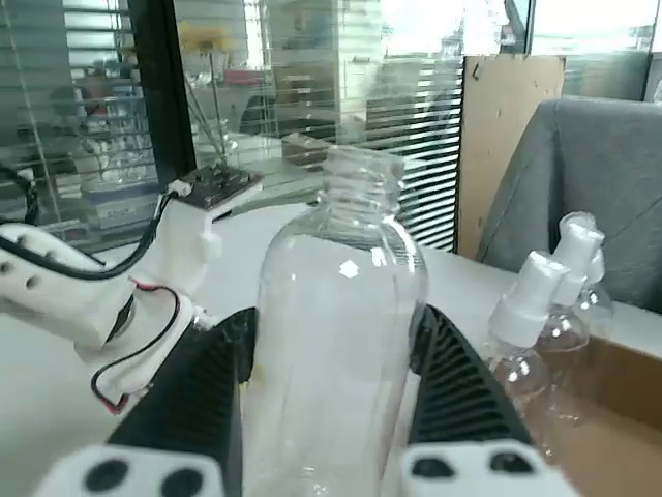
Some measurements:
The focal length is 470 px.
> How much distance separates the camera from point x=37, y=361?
Approx. 0.419 metres.
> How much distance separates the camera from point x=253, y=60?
Approx. 0.857 metres.
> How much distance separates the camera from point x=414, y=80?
Approx. 1.106 metres.
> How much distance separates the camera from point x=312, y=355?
Approx. 0.120 metres.
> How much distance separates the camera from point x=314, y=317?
Approx. 0.117 metres.
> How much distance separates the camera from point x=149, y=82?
Approx. 0.732 metres.
